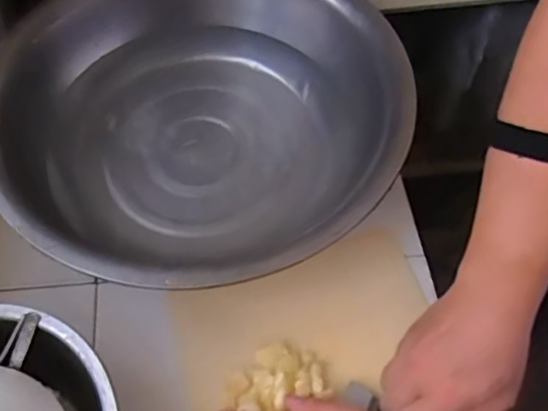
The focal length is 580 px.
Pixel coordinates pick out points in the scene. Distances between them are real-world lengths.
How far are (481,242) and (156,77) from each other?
1.327 ft

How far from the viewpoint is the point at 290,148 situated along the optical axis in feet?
2.065

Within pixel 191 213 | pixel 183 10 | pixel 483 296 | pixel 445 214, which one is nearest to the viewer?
pixel 483 296

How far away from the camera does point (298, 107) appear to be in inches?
25.82

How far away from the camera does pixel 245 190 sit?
611 millimetres

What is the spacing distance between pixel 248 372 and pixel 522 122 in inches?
12.03

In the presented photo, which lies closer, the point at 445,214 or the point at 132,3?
the point at 132,3

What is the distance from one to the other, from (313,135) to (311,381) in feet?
0.826

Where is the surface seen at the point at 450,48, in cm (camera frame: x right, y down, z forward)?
(27.9, -25.6, 96.2)

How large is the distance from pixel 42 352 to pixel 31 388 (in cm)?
5.0

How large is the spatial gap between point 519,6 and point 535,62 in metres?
0.467

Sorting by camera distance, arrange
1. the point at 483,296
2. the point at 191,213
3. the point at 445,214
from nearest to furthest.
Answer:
the point at 483,296 < the point at 191,213 < the point at 445,214

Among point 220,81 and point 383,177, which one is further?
point 220,81

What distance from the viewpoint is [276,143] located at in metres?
0.635

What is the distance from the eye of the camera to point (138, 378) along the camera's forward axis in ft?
1.722

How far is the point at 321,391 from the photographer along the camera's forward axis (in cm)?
51.6

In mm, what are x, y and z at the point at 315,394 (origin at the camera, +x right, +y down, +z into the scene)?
(33, 161, 519)

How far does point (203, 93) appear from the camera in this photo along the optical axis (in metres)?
0.675

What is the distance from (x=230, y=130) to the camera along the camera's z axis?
65.2 cm

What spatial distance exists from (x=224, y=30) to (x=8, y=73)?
25.6 centimetres

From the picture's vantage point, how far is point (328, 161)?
23.75 inches

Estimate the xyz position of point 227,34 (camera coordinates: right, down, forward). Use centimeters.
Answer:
(-5.7, -20.7, 68.8)
